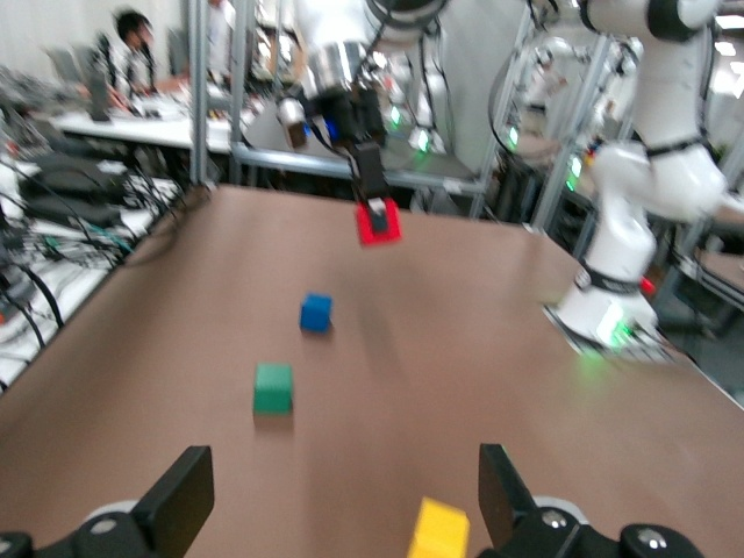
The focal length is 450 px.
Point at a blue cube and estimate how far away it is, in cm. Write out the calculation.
Location: (314, 312)
Edges: (314, 332), (317, 294)
Apparent size = sqrt((317 - 314)^2 + (332 - 294)^2) = 38 px
Physical size ≈ 7.1 cm
Distance = focal length * physical size / apparent size = 450 * 7.1 / 38 = 84.1 cm
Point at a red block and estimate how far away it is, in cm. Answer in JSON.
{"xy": [392, 230], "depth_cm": 64.8}
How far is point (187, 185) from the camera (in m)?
1.404
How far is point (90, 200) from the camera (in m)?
1.095
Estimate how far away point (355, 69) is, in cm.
61.5
